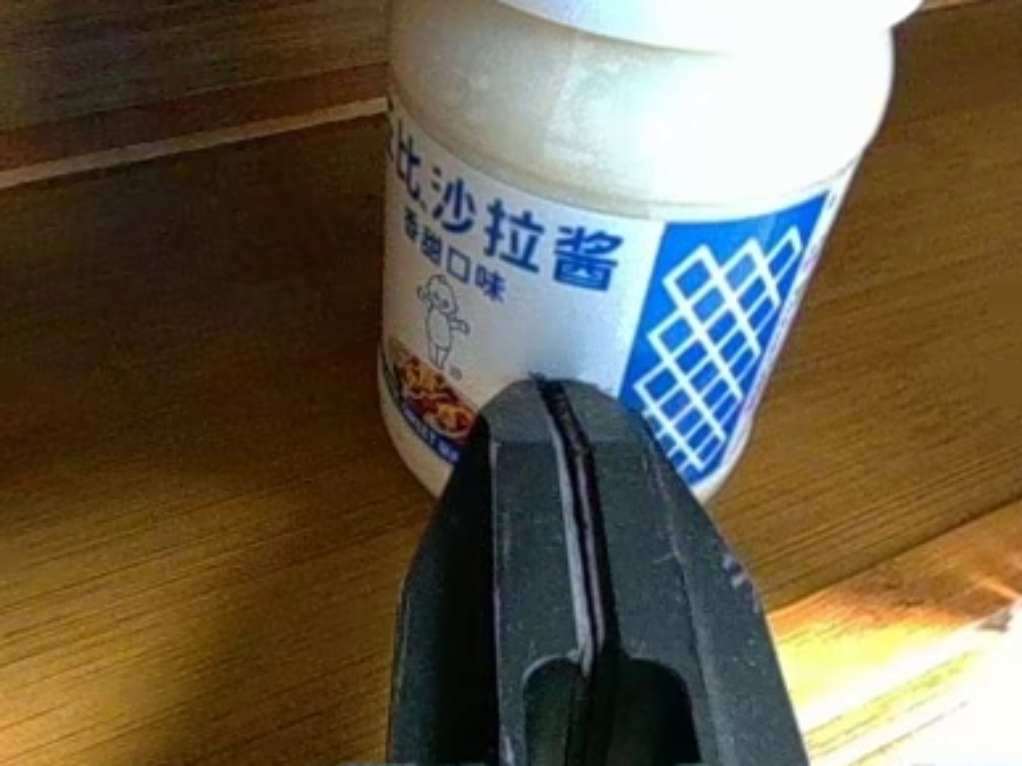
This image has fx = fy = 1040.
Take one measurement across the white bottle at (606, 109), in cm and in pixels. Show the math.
Real span ≈ 5.3 cm
Endpoints: (391, 102), (877, 120)
Span in the image = √((877 - 391)² + (120 - 102)²) = 486 px
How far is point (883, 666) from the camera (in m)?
0.14
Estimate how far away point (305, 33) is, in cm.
21.6
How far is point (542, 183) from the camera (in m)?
0.11
